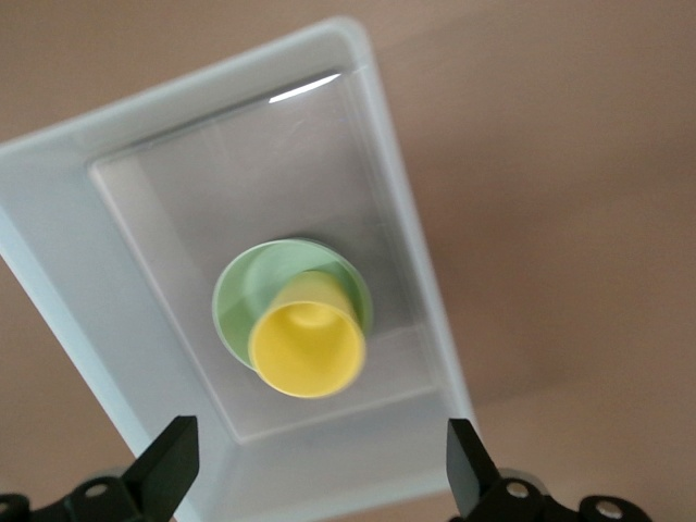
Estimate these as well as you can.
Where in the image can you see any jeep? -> Can't see any jeep
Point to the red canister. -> No red canister visible
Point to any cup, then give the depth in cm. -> (308, 348), 33 centimeters
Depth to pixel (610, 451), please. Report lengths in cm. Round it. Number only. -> 43
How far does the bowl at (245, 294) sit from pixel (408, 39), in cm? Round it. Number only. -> 24
